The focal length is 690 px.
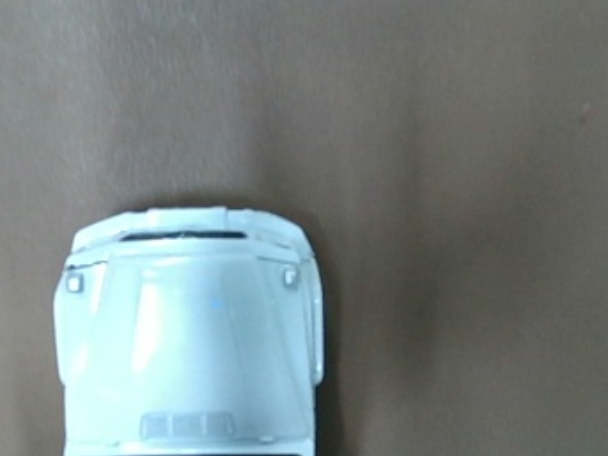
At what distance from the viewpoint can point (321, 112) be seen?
0.467ft

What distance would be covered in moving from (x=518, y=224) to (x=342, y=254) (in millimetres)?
37

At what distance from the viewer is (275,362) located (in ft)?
0.409

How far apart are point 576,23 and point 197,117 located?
7.7 centimetres

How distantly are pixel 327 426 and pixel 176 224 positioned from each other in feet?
0.194

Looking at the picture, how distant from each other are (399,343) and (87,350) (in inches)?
2.62

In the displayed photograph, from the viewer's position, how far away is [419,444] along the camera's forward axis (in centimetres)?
15.5

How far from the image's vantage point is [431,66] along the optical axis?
141mm

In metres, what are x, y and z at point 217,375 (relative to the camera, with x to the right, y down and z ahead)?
(-0.016, 0.026, 0.121)

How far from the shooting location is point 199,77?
14.1 centimetres

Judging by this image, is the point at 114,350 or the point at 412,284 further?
the point at 412,284

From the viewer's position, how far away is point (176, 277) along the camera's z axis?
123mm

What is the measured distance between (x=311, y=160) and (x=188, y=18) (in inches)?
1.49

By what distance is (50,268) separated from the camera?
0.146 m

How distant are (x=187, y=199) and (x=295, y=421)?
52 mm

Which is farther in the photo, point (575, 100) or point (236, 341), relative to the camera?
point (575, 100)

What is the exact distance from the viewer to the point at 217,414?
12.0cm

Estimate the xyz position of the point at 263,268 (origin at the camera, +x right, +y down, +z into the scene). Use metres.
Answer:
(-0.008, 0.008, 0.126)

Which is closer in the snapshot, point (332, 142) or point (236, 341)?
point (236, 341)

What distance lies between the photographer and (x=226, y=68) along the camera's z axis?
0.461 feet

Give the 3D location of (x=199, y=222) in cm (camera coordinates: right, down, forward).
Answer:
(-2.0, -0.1, 13.0)
